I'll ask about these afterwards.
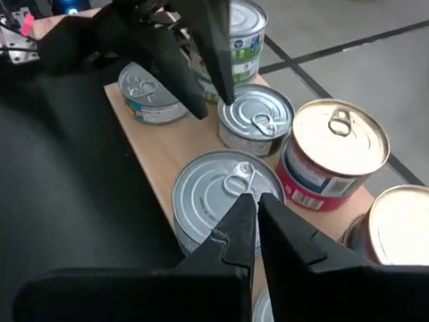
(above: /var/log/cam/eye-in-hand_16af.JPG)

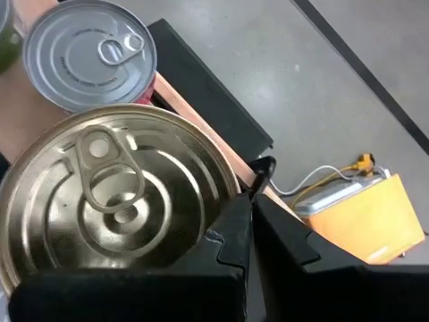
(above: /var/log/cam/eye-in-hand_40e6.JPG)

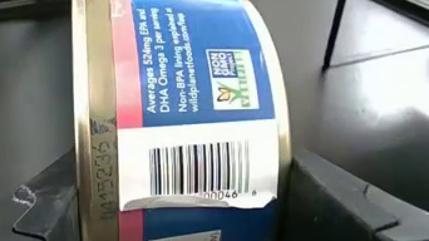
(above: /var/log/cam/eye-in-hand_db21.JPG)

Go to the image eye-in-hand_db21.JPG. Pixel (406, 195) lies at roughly 0.35m from the camera.
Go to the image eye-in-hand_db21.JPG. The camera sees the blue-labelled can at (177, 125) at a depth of 0.08m.
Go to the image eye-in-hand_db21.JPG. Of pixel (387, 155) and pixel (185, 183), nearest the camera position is pixel (185, 183).
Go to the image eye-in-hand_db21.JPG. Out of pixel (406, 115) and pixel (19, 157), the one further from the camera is pixel (406, 115).
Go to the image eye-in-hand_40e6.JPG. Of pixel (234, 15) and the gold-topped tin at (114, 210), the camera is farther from pixel (234, 15).
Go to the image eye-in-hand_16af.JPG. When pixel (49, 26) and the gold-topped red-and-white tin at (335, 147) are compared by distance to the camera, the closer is the gold-topped red-and-white tin at (335, 147).
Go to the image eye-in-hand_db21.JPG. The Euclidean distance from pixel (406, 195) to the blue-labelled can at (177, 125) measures 0.31m.
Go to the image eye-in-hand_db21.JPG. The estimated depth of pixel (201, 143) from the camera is 0.08m.
